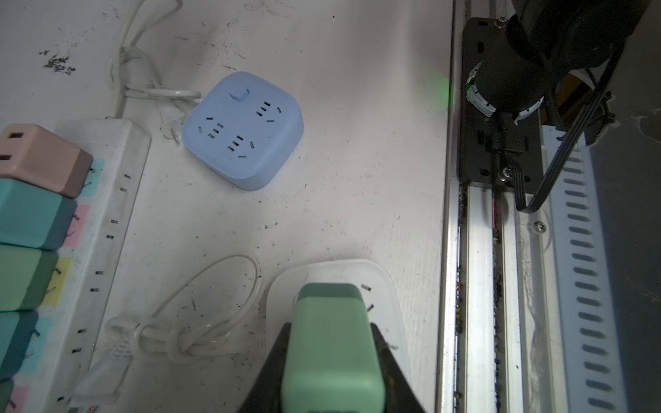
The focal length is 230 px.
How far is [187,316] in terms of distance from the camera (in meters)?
0.200

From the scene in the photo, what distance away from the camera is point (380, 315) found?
6.65 inches

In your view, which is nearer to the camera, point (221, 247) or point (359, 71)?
point (221, 247)

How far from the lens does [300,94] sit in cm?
26.5

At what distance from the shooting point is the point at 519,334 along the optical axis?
0.185 meters

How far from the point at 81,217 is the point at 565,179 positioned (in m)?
0.438

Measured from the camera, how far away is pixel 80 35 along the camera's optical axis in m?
0.314

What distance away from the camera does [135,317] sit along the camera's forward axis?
0.202 metres

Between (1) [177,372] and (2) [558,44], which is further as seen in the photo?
(1) [177,372]

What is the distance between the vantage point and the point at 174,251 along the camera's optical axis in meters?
0.218

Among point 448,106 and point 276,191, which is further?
point 448,106

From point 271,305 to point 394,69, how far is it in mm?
264

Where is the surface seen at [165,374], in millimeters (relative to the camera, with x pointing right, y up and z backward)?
(-133, -131, -188)

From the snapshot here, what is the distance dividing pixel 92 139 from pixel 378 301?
11.73 inches

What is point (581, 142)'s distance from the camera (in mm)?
228

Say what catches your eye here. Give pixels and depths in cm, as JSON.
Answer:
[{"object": "white socket block", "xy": [382, 279], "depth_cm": 17.6}, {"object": "mint-green plug", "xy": [331, 353], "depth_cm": 6.3}, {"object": "power strip", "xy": [107, 221], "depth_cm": 20.6}]

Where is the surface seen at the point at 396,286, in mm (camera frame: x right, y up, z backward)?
(58, -69, -200)

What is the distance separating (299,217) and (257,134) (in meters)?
0.082
